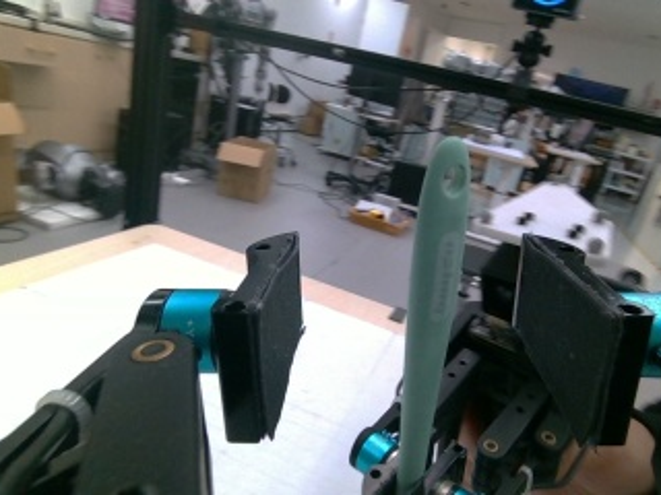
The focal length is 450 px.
Are the camera and the point at [329, 475] separated by more than 0.8m?

Nope.

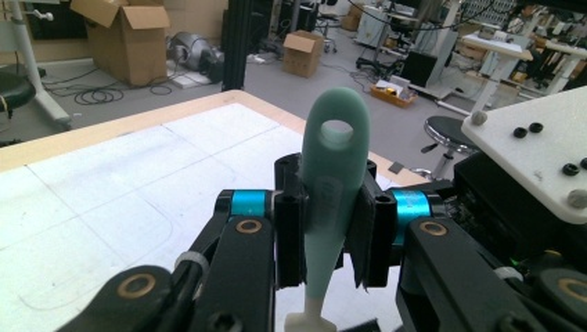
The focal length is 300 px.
Are the camera and the point at [176, 47] separated by more than 1.2m?

Yep.

